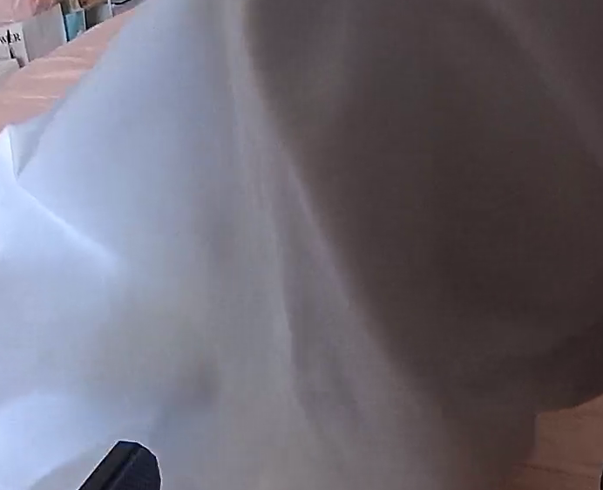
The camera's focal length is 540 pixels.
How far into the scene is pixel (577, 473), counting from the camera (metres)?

approx. 0.187 metres

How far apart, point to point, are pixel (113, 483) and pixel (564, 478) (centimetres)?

approx. 17.8 centimetres

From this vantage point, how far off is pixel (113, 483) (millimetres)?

approx. 96 millimetres

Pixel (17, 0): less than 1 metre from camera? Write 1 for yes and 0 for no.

0

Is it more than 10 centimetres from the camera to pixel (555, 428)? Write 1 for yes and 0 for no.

1

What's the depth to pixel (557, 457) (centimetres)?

approx. 19.5 centimetres

